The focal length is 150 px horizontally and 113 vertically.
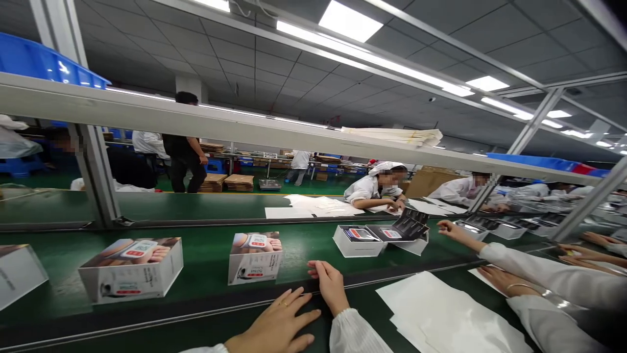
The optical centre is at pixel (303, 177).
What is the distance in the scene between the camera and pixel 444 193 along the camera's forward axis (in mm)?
1643

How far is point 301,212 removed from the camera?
0.824m

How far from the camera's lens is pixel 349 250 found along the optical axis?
53.3 cm

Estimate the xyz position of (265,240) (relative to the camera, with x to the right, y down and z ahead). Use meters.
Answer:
(-0.101, 0.223, 0.412)

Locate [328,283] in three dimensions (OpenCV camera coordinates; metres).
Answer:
(0.059, 0.329, 0.360)

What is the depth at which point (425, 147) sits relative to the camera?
0.356 m

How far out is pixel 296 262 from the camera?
494 millimetres

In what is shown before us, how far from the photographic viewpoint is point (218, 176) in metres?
2.796

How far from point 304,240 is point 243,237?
0.965 feet

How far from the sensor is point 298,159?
3.514 metres

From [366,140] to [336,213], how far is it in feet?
2.272

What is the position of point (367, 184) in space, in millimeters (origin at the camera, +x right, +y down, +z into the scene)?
(486, 72, 1162)

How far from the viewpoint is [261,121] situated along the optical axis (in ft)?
0.804

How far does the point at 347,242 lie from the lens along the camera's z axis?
0.539m

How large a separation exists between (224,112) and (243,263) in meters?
0.422
